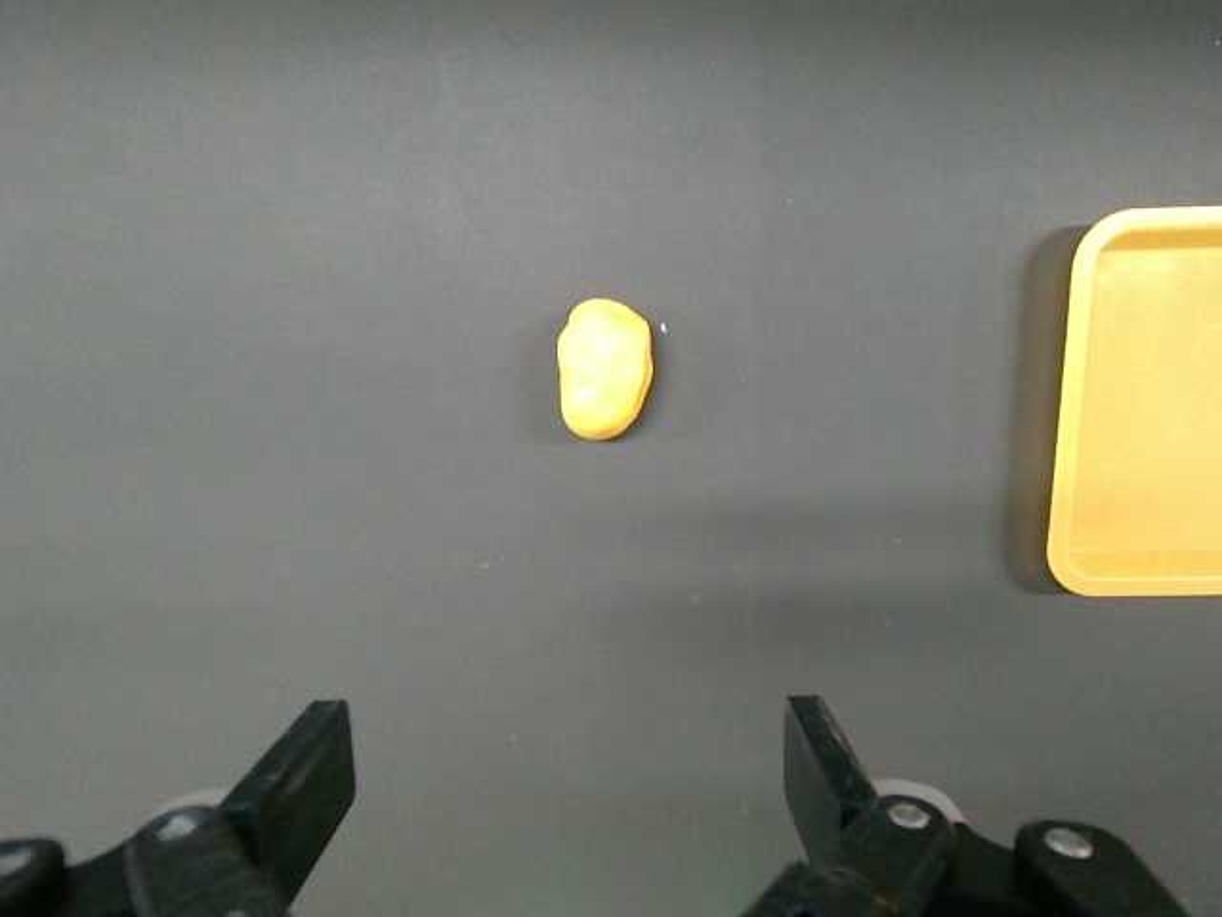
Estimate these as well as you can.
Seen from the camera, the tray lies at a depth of 516 mm.
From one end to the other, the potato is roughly 92 mm.
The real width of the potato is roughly 62 mm.
